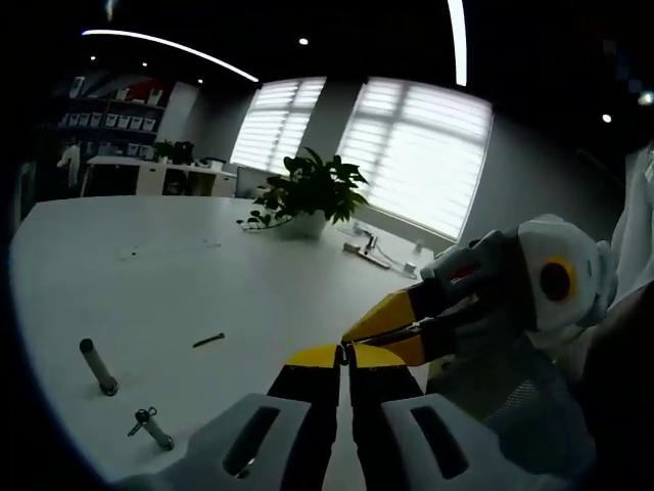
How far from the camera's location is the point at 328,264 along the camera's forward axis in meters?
0.679

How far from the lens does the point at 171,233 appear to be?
459 mm

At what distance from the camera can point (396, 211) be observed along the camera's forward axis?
240.2 centimetres

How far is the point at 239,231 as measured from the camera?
2.212 feet

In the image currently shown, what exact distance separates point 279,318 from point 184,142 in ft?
12.122

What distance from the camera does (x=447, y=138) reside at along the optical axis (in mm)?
2035

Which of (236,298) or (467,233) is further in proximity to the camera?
(467,233)

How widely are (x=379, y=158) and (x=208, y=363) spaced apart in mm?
2600

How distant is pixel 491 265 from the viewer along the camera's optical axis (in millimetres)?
121

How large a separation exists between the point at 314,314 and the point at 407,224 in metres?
2.127

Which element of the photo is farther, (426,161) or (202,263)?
(426,161)

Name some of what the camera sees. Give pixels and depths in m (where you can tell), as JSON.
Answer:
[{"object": "loose cotter pin", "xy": [208, 339], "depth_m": 0.237}, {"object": "bare metal pin", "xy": [98, 366]}]

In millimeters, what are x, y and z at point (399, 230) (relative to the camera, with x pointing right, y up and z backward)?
(654, 217, -2371)

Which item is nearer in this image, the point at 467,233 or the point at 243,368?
the point at 243,368

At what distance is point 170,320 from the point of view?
0.227 m

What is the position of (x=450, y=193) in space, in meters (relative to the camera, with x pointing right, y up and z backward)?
(1.207, 0.620, -2.121)

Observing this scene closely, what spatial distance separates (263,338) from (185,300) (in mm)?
149

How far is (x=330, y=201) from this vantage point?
32.88 inches
